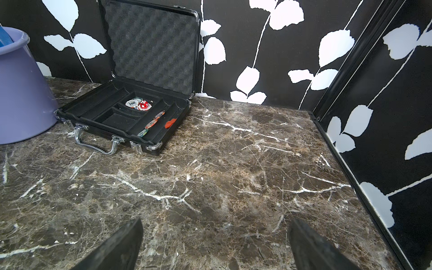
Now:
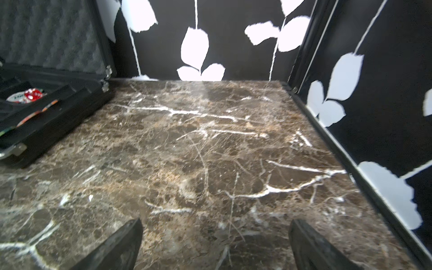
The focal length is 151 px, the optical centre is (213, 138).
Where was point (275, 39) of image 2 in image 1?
[310, 81]
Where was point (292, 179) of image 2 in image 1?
[317, 185]
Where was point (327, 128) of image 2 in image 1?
[340, 154]
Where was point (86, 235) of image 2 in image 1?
[207, 198]
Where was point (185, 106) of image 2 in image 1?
[241, 124]
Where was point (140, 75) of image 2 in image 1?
[201, 92]
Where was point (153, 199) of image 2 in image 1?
[237, 184]
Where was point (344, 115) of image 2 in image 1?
[354, 147]
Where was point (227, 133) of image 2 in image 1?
[274, 149]
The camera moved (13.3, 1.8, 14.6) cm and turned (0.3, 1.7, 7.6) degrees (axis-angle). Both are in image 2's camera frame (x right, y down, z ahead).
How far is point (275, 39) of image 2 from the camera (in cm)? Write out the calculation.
Match in image 1: (310, 81)
Lens distortion: small, but non-square pixels can throw off triangulation
Depth by eye ≈ 41.2 cm
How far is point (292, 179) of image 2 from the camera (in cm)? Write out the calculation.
Match in image 1: (317, 185)
Lens distortion: small
With the camera's turn undone = (317, 185) rotated by (-0.3, -1.7, -7.6) degrees = (316, 171)
Parallax in x = 316 − 292 = 24 px
Pixels from centre = 316 − 213 = 103 px
Depth = (focal length × move right − pixels from centre × move ahead) / parallax = (151 × 13.3 − 103 × 14.6) / 24 = (2008.3 − 1503.8) / 24 = 504.5 / 24 = 21.0 cm
